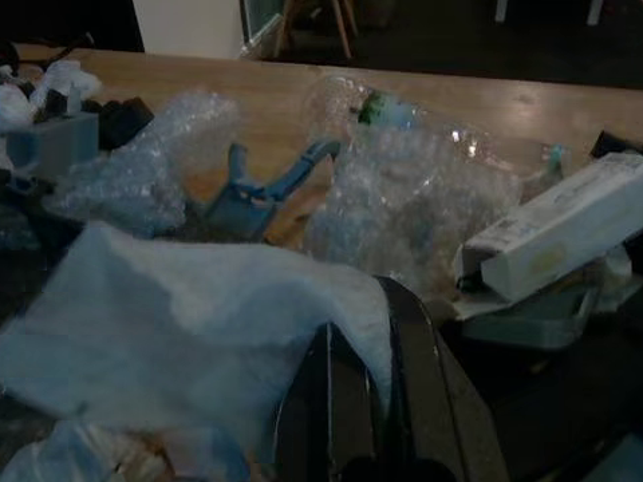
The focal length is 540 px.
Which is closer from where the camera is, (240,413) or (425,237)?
(240,413)

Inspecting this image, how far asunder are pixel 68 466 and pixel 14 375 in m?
0.141

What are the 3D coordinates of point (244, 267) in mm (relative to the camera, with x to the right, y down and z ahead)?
(-13, 5, 96)

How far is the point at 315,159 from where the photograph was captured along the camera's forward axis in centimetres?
33.7

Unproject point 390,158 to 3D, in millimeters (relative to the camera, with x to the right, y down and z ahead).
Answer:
(38, -46, 301)

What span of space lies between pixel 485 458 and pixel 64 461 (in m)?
0.217

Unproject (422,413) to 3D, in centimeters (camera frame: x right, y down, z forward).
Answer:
(1.3, 2.2, 7.0)

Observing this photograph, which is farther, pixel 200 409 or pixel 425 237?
pixel 425 237

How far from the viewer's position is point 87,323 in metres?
0.108

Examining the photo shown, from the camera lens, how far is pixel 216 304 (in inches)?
3.77

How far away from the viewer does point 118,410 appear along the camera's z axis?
0.108 metres

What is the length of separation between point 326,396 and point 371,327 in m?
0.014

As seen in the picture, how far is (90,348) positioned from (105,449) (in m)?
0.150

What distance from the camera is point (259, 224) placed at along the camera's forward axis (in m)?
0.326

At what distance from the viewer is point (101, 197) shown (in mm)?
282

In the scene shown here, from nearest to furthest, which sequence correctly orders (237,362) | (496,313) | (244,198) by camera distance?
1. (237,362)
2. (496,313)
3. (244,198)

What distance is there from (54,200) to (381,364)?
0.252 meters

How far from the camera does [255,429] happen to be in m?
0.097

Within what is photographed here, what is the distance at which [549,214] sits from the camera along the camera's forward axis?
228 millimetres

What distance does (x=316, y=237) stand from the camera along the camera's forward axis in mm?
270

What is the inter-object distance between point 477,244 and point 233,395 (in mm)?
156

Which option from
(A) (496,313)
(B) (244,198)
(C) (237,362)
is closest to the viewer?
(C) (237,362)

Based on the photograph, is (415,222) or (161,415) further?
(415,222)
